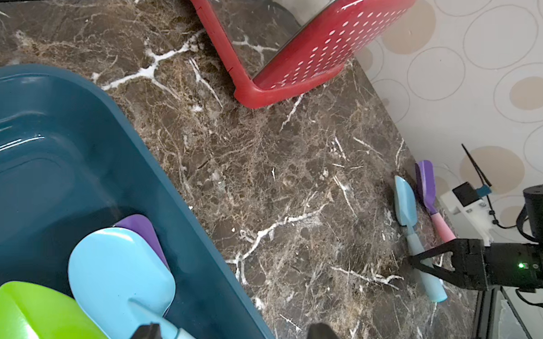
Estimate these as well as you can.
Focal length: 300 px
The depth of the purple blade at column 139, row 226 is 24.3 centimeters.
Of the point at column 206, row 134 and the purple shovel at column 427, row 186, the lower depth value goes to the point at column 206, row 134.
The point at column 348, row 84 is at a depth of 63.2 centimeters.
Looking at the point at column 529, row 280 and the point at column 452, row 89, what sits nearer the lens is the point at column 529, row 280.
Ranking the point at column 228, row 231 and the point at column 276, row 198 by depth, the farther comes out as the point at column 276, row 198.
